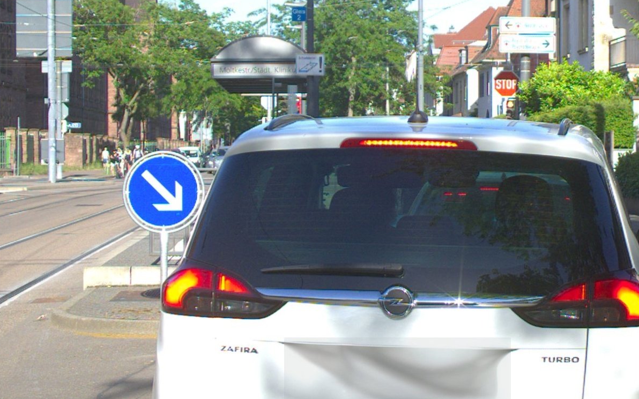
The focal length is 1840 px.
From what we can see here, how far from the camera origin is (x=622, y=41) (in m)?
66.4

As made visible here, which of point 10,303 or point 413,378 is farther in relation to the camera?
point 10,303

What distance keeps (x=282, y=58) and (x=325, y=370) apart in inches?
1020

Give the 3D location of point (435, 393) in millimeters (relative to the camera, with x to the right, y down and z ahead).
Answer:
(368, 611, 5824)

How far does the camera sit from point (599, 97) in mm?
56524

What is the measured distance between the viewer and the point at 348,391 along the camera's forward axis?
19.6 feet

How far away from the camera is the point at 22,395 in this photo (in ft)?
37.3

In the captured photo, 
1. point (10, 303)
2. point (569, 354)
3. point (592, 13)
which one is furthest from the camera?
point (592, 13)

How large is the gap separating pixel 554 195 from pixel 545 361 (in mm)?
534

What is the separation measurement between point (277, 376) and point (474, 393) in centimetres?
63

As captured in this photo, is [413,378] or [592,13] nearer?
[413,378]

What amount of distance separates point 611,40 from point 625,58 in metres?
0.82

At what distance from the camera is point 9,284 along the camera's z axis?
66.3 feet

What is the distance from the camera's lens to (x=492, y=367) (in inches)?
228

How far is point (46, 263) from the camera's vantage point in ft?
77.6

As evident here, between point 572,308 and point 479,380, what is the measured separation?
0.41m

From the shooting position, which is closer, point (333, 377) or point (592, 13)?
point (333, 377)

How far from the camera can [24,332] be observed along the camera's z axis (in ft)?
49.0

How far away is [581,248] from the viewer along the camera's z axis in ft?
19.2

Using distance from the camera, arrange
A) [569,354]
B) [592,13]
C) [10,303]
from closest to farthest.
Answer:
[569,354]
[10,303]
[592,13]

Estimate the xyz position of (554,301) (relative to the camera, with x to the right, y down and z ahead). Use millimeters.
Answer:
(758, 329, 5918)

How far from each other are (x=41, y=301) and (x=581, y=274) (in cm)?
1280

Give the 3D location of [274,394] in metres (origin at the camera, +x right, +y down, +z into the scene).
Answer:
(-0.14, 0.62, 5.91)
